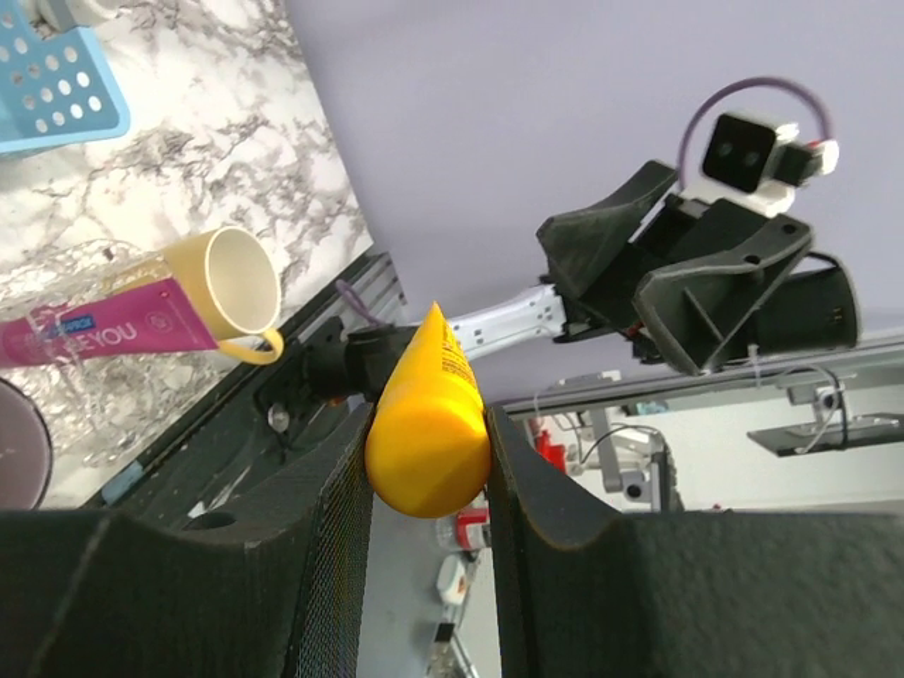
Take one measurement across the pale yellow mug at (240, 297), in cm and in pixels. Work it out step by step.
Real size ≈ 11.5 cm
Edges: (200, 235), (279, 357)
Size in the image = √((279 - 200)² + (357 - 235)²) = 145 px
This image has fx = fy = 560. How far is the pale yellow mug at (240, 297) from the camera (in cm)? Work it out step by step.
Distance = focal length · real size / size in the image = 560 · 11.5 / 145 = 44.4 cm
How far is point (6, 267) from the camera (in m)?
0.353
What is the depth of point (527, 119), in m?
0.759
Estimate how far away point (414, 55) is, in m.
0.753
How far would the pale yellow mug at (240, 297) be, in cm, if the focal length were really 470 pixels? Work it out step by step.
Distance = focal length · real size / size in the image = 470 · 11.5 / 145 = 37.3 cm
